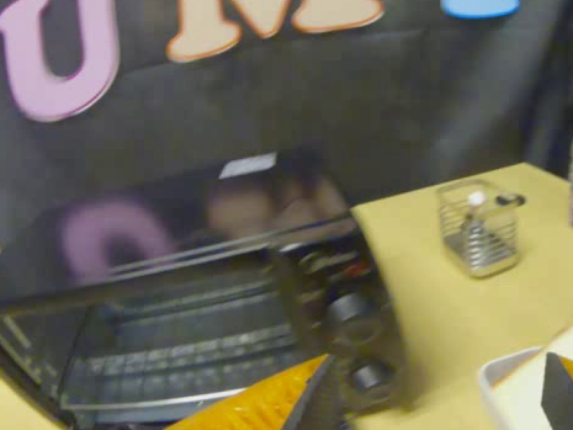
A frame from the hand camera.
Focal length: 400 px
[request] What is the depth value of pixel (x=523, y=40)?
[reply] Around 63.9cm.
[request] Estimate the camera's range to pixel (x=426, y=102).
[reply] Somewhere near 70.1cm.
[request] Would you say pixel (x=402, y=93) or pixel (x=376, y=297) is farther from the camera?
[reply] The more distant is pixel (x=402, y=93).
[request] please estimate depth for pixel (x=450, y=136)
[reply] Pixel (x=450, y=136) sits about 73.2cm away.
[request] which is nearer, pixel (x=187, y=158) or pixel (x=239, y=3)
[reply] Pixel (x=239, y=3) is in front.
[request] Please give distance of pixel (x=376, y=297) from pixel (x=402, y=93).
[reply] It comes to 57.8cm.
